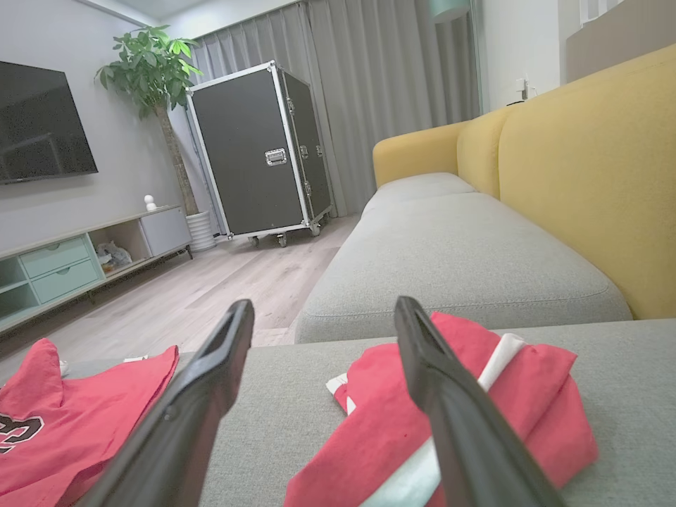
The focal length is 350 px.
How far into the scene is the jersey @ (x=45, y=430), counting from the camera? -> Approximately 0.35 meters
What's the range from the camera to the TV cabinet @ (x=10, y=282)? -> Approximately 1.74 meters
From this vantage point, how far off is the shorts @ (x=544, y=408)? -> Approximately 0.22 meters
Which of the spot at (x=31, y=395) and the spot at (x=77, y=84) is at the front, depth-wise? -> The spot at (x=31, y=395)
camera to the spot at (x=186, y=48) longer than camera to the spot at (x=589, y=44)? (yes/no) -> Yes
